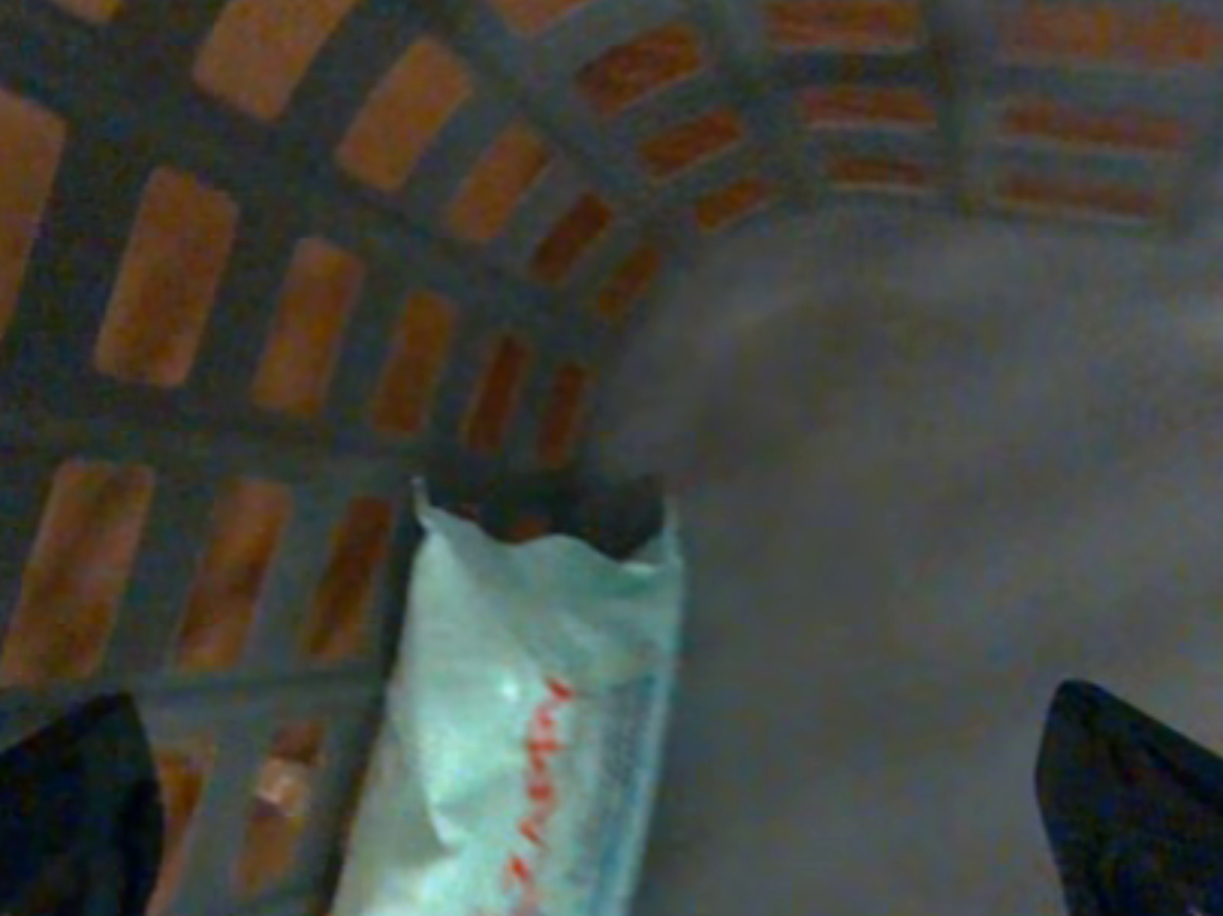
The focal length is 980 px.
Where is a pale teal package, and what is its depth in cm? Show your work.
Location: (516, 760)
Edges: (389, 699), (658, 756)
Span in pixels = √((658 − 389)² + (756 − 699)²) = 275 px
True span ≈ 4.9 cm
Depth = focal length × true span / span in pixels = 980 × 4.9 / 275 = 17.5 cm
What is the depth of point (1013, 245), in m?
0.18
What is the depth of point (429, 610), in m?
0.16
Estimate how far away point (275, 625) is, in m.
0.14
